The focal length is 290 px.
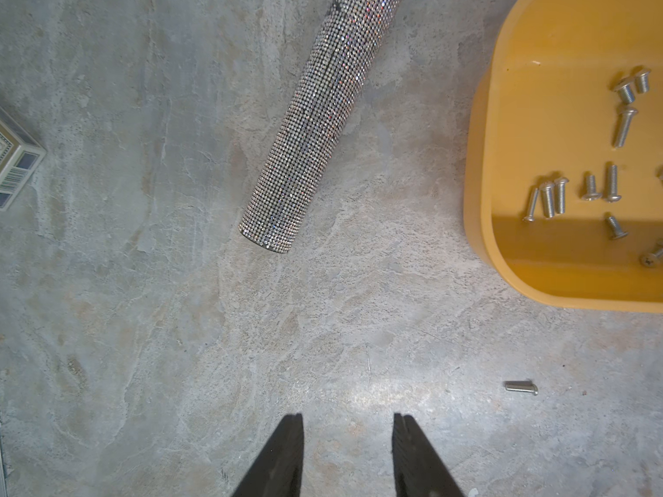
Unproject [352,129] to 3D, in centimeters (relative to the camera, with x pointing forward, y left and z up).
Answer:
(21.7, -1.6, 8.1)

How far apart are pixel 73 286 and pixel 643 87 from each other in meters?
0.44

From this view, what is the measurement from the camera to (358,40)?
0.18 metres

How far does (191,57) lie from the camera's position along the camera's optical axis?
8.90 inches

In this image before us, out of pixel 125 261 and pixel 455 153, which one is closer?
pixel 455 153

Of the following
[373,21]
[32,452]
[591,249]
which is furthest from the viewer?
[32,452]

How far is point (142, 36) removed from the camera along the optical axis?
229 millimetres

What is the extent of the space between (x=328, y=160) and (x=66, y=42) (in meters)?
0.21

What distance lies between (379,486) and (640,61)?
1.145ft

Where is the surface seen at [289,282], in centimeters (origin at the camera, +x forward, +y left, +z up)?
(23.1, 3.2, -2.6)

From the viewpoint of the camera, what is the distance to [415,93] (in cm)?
21.0

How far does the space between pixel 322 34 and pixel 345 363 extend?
21.3 cm

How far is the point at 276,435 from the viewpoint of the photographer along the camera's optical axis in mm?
81

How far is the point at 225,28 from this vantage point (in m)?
0.22

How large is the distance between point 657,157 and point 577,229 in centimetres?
6.9

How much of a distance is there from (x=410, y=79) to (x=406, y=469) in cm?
21.9

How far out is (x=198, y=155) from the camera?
23.1 centimetres

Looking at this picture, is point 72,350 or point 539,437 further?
point 72,350

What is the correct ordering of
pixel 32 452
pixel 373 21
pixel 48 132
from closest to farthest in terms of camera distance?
1. pixel 373 21
2. pixel 48 132
3. pixel 32 452

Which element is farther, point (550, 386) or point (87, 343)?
point (87, 343)

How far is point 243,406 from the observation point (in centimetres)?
24.3

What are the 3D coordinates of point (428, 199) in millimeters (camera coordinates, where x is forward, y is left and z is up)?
(214, -73, 34)

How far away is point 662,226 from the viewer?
19.3 centimetres
